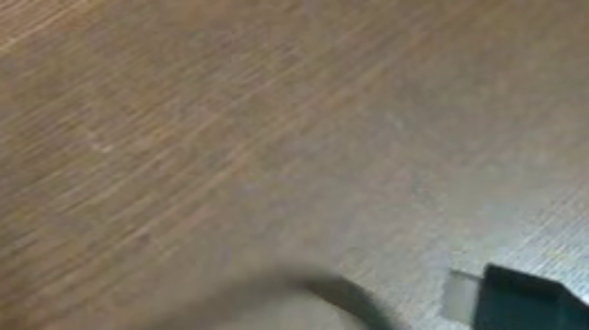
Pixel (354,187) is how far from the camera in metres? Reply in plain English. Depth: 0.337 meters.
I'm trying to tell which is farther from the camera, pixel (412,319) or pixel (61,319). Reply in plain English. Pixel (412,319) is more distant.
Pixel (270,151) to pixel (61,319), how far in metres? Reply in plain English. My estimate is 0.112 meters.
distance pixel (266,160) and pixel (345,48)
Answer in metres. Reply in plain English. About 0.068 meters apart.
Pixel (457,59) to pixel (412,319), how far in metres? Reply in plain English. Straight line: 0.131 meters.
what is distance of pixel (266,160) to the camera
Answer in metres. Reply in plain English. Looks like 0.327 meters.
